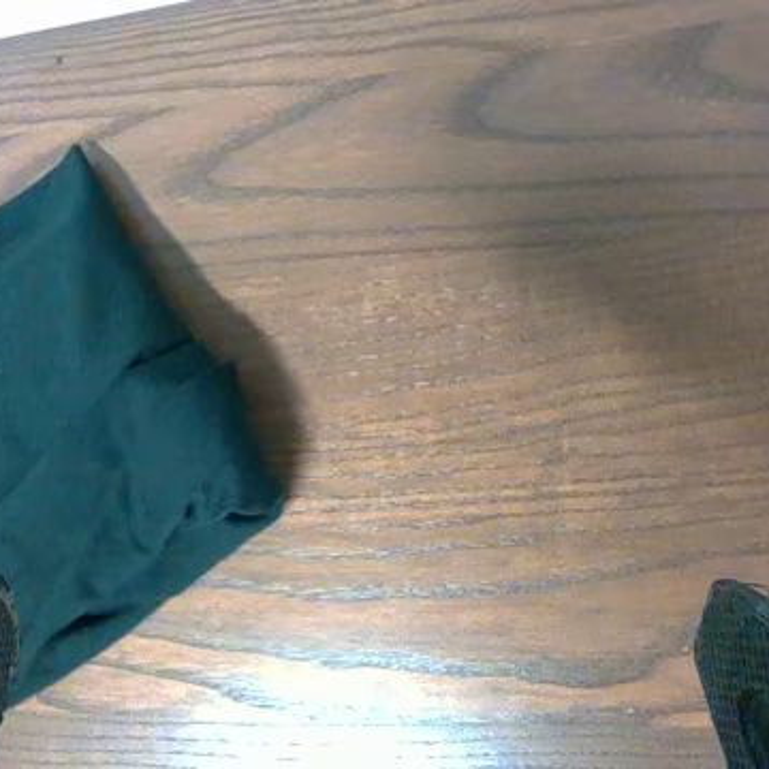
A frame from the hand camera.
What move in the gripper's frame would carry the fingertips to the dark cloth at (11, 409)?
Left: 0.162 meters, then down: 0.075 meters, then forward: 0.216 meters.

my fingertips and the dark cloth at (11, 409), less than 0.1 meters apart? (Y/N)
N.

